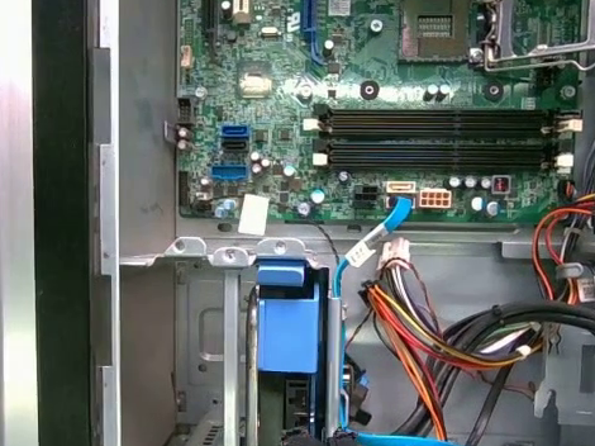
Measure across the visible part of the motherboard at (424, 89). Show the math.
True size ≈ 24.9 cm
Edges: (179, 89), (579, 89)
Apparent size = 579 − 179 = 400 px
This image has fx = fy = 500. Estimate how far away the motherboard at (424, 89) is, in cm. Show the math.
Depth = focal length × true size / apparent size = 500 × 24.9 / 400 = 31.1 cm
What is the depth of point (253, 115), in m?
0.32
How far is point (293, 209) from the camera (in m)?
0.32
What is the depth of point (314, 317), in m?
0.18
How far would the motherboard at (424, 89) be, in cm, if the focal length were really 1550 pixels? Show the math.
Depth = focal length × true size / apparent size = 1550 × 24.9 / 400 = 96.5 cm
